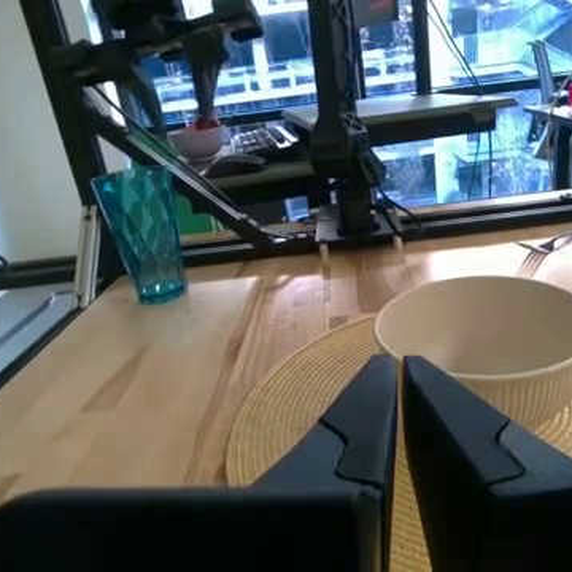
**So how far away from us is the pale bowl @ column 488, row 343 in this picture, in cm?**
About 39.7 centimeters.

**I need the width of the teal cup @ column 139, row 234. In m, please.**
Best guess: 0.078 meters.

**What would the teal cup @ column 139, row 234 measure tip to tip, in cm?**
16.4 centimeters end to end.

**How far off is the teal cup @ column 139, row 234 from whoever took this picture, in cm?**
That's 61.1 centimeters.

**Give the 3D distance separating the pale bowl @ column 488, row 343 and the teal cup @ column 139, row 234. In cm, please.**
Somewhere around 43.2 centimeters.

